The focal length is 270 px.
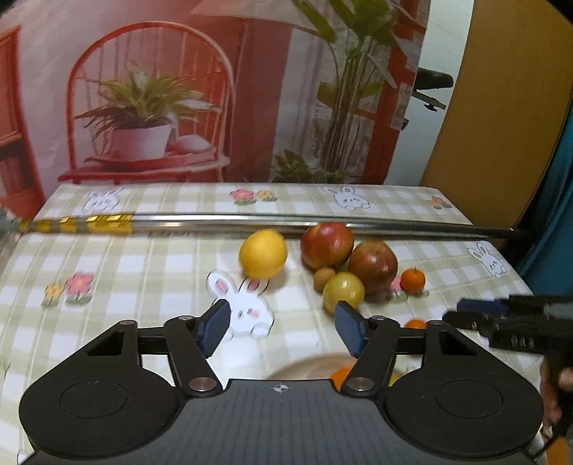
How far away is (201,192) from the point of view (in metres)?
0.453

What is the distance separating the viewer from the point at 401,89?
2.031ft

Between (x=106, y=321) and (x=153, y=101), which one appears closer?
(x=106, y=321)

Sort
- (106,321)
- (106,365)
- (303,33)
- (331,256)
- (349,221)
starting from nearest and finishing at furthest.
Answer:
(106,365) < (106,321) < (331,256) < (349,221) < (303,33)

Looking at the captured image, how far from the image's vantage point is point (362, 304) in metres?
0.313

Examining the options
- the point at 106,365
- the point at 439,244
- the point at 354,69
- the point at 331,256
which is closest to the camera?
the point at 106,365

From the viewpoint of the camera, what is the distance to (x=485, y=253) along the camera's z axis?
0.433 meters

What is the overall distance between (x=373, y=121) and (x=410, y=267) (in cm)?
48.5

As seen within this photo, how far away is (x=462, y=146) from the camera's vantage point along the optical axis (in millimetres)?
540

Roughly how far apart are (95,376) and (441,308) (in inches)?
15.14

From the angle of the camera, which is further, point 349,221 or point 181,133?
point 181,133

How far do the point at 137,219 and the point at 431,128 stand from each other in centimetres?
113.7

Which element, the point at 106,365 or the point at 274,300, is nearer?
the point at 106,365

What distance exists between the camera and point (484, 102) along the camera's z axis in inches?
17.53

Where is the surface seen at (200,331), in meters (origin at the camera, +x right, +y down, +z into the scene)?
(-0.031, 0.034, 0.095)

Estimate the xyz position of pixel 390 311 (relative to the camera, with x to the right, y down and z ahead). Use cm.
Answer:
(13.6, 8.7, 30.9)

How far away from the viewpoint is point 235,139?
62.3 centimetres

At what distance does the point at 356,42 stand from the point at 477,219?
55.6 centimetres

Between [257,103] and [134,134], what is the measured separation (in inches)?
11.82

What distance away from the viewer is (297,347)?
0.260 meters

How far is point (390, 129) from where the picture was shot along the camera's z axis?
2.297 feet

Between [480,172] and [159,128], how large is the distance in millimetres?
798

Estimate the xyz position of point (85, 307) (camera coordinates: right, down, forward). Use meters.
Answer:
(-0.227, 0.075, 0.242)
